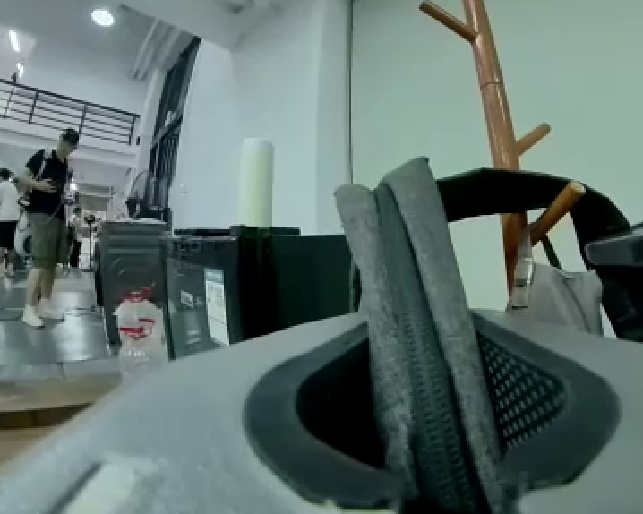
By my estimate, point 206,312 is 45cm from the camera.
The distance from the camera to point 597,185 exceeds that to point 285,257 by 15cm.
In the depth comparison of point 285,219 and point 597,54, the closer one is point 597,54.
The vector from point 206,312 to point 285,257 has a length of 16cm.
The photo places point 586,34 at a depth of 43cm.
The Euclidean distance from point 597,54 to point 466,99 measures 56cm.
